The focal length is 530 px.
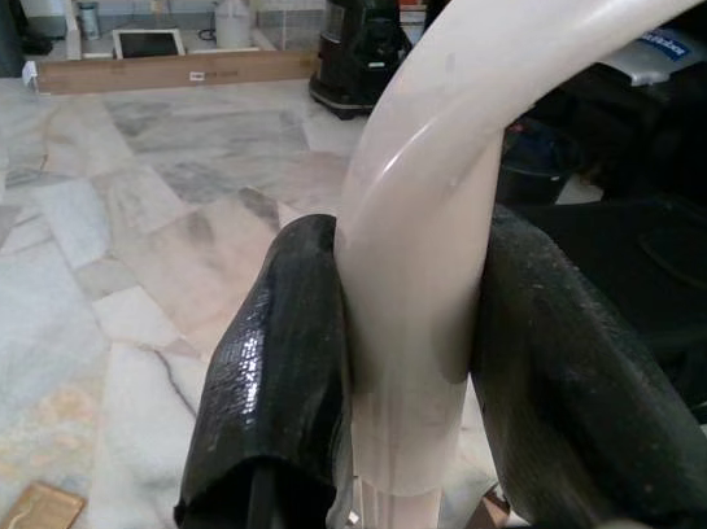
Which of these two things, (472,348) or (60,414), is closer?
(472,348)

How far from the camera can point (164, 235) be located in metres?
1.221

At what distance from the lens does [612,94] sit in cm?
110.3

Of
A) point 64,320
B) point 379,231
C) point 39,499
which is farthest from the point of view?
point 64,320

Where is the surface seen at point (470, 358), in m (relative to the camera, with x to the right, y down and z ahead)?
(0.018, 0.014, 0.082)

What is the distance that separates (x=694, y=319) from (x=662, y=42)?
62.6 centimetres

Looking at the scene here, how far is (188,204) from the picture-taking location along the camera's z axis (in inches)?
52.04

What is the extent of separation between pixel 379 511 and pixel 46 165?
1.555m

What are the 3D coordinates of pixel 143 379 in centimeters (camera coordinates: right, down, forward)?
(-37.2, 20.3, 92.8)

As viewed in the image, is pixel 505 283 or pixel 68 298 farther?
pixel 68 298

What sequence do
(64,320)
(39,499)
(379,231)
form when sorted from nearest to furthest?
(379,231) < (39,499) < (64,320)

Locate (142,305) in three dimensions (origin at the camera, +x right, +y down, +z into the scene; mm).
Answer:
(-428, 82, 1053)

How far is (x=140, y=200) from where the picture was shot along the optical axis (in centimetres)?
131.5

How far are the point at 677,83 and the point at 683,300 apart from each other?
47.0 cm

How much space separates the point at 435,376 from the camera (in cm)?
8.1

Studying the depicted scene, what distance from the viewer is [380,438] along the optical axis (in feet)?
0.310

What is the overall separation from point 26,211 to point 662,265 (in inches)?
53.85

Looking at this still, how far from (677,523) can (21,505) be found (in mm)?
901

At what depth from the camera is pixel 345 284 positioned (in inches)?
2.87

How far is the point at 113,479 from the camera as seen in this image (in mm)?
798

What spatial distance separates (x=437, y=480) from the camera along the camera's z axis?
110 millimetres

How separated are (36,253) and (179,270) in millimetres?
317

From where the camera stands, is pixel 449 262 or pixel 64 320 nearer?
pixel 449 262
